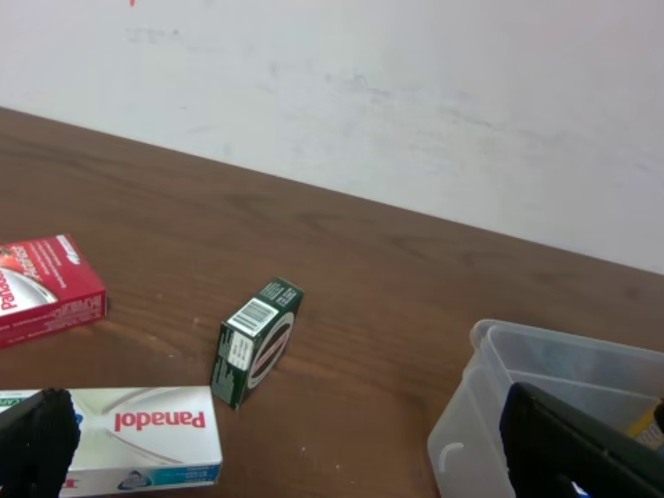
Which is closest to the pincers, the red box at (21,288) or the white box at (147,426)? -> the white box
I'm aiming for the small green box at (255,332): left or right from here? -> left
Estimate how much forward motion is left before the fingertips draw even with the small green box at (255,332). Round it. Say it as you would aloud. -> fourteen centimetres
